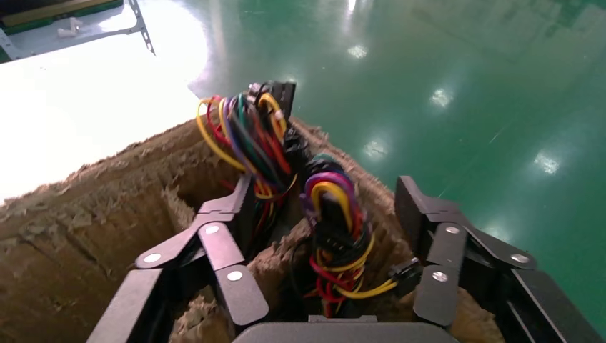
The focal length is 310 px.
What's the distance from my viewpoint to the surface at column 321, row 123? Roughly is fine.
1.6 m

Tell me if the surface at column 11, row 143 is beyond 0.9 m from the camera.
no

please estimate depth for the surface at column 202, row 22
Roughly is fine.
2.1 m

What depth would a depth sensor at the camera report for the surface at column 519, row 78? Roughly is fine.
2.0 m

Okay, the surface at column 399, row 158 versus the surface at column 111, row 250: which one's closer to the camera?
the surface at column 111, row 250

